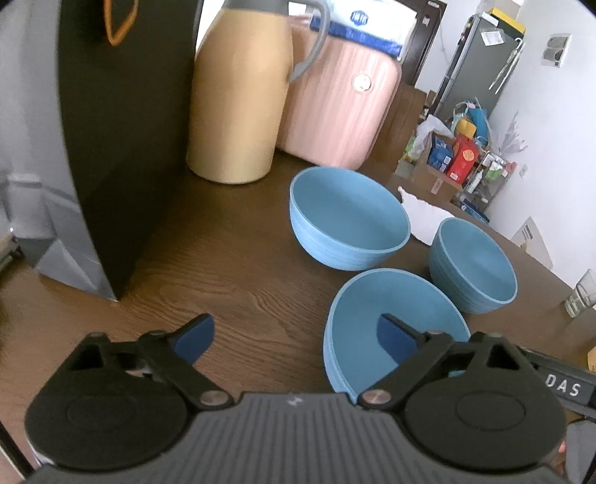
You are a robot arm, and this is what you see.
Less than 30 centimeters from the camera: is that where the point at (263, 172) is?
No.
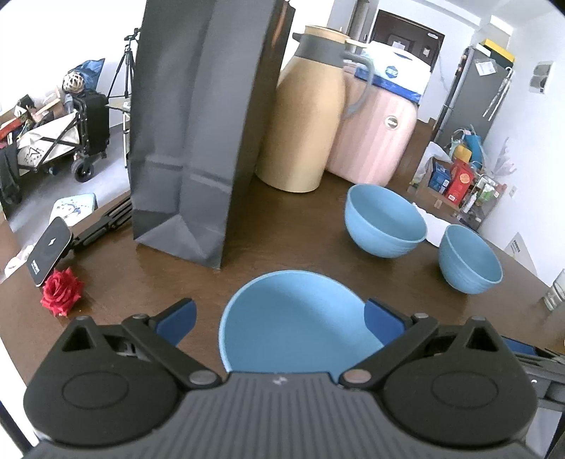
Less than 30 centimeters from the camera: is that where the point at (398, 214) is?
No.
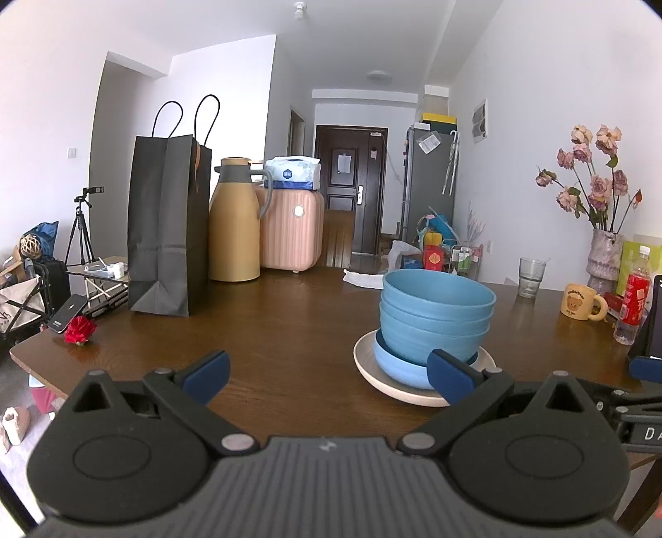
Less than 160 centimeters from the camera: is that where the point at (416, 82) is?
No.
